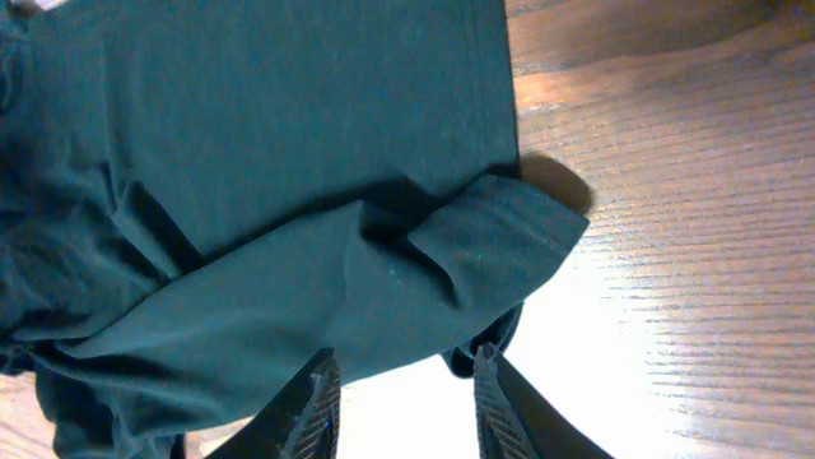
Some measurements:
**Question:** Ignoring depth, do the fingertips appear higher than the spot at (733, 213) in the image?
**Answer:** no

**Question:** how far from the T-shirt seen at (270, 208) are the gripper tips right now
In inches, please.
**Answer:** 7.9

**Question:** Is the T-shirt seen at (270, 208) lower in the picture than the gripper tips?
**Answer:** no

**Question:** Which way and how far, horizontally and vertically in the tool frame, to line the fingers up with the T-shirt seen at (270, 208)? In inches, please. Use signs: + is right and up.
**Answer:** [-3.5, -1.2]

